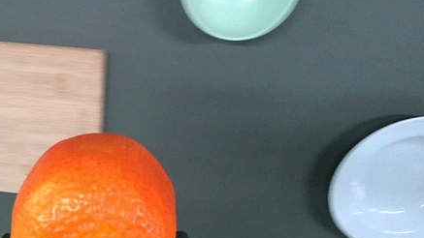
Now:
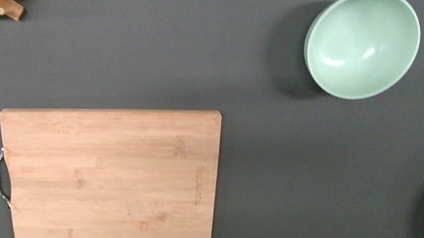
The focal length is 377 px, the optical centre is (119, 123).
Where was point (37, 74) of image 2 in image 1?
out of view
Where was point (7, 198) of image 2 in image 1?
out of view
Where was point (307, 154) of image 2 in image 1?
[196, 104]
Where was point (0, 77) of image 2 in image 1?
out of view
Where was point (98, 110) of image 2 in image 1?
out of view
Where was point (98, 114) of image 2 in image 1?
out of view
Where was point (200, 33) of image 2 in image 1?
out of view
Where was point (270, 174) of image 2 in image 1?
[158, 123]
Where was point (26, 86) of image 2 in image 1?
out of view
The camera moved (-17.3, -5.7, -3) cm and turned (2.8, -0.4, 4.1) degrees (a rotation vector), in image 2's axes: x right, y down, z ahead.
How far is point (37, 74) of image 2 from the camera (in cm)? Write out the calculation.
Same point in image 1: out of view, so can't triangulate
Estimated depth ≈ 55.5 cm
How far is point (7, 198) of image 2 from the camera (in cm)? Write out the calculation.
Same point in image 1: out of view, so can't triangulate
Estimated depth ≈ 62.4 cm
